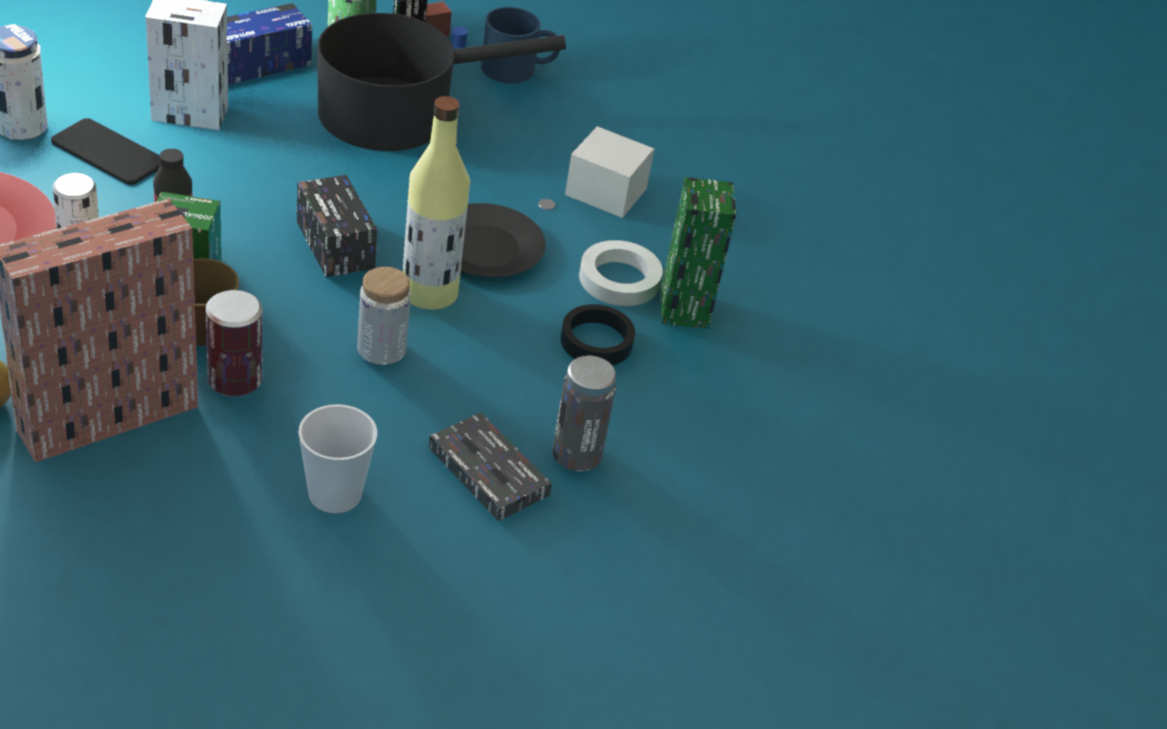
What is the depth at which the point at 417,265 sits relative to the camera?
7.114 ft

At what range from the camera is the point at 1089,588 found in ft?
6.555

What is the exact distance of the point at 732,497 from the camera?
2.030 meters

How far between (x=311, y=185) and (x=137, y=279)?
0.466m

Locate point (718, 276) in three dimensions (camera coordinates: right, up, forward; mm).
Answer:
(178, 116, 2196)

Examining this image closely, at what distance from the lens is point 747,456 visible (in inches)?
82.12

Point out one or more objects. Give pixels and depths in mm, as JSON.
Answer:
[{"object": "cup", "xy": [336, 439], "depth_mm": 1938}]

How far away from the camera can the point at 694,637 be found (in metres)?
1.863

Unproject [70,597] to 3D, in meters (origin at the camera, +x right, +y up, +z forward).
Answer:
(-0.550, -0.250, 1.790)

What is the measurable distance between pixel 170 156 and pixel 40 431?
44.1 centimetres

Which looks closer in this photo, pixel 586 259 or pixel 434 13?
pixel 586 259

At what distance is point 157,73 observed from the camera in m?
2.383

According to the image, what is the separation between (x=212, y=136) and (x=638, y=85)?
0.687 metres

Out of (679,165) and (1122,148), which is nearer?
(679,165)

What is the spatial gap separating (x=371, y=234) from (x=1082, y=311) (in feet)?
3.345

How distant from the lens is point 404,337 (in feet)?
6.907

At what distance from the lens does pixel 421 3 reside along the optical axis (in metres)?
2.525

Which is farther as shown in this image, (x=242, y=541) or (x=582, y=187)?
(x=582, y=187)
